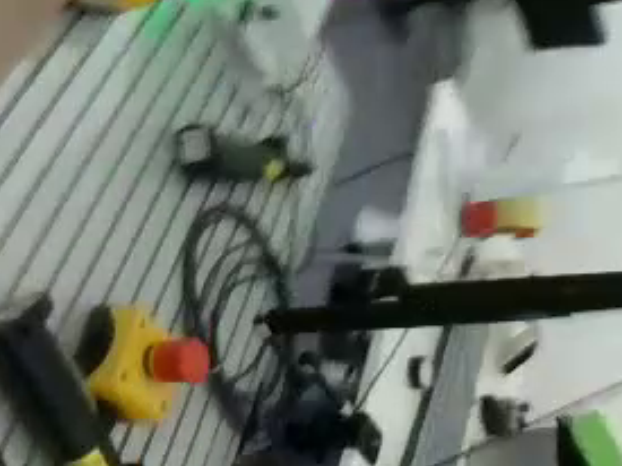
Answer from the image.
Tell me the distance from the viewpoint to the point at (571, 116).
That's 359.1 cm.

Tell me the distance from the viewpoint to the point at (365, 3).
That's 358.7 cm.

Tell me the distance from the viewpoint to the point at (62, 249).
That's 66.3 cm.

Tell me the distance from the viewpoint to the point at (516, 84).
That's 389.7 cm.

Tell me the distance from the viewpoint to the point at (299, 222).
That's 103.7 cm.

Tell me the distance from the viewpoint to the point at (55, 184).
That's 66.4 cm.

